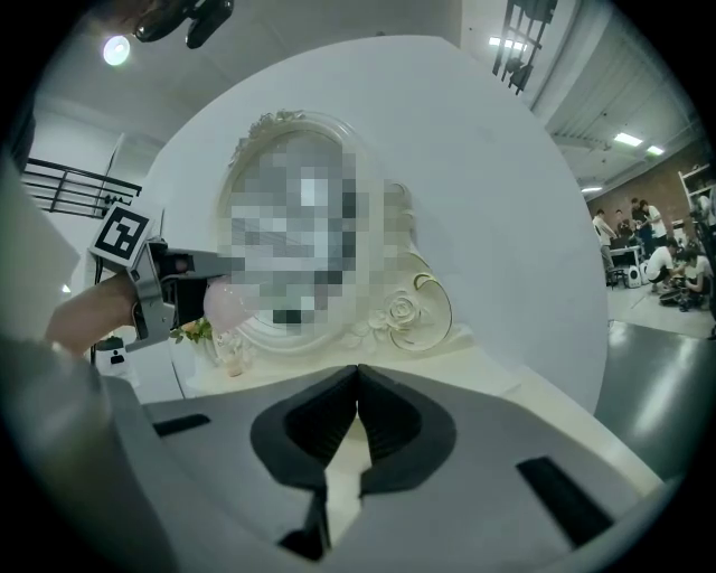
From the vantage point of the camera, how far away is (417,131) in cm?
29.4

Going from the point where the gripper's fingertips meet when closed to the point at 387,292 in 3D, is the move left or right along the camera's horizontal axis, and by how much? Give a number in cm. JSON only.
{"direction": "right", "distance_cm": 6.1}

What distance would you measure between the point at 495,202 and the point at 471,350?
291 millimetres

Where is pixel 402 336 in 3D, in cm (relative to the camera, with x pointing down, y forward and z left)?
(9.2, 28.4, -7.9)

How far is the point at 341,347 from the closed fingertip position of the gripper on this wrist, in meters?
0.227

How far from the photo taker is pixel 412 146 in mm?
297

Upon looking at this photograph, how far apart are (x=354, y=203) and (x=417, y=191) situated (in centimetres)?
13.3

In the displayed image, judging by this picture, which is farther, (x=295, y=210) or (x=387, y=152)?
(x=295, y=210)

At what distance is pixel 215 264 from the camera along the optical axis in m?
0.175

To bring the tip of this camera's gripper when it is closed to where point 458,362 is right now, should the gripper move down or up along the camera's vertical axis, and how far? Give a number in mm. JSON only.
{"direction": "down", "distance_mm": 71}

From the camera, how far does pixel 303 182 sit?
1.254 ft

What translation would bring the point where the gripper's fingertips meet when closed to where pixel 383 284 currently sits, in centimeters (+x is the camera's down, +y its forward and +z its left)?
(-5.1, 18.9, -5.3)

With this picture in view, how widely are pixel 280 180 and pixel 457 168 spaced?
442 millimetres

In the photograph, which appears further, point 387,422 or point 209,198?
point 209,198

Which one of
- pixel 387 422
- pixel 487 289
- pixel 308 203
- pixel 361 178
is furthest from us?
pixel 308 203

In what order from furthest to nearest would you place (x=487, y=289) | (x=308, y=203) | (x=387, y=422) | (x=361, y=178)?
(x=308, y=203) > (x=361, y=178) > (x=487, y=289) > (x=387, y=422)

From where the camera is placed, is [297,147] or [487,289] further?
[297,147]

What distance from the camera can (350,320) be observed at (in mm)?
309

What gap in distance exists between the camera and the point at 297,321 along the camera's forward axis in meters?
0.369

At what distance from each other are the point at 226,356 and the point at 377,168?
2.074 ft

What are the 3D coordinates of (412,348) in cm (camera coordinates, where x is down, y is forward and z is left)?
(11.5, 28.0, -9.7)

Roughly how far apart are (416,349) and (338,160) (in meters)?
0.445

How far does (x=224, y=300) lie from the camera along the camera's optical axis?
18.6 centimetres

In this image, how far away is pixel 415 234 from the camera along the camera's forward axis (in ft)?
0.958

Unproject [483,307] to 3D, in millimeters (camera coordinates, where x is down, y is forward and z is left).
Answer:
(43, 266, -233)

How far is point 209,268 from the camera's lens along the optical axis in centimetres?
16.9

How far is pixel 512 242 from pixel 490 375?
0.836 feet
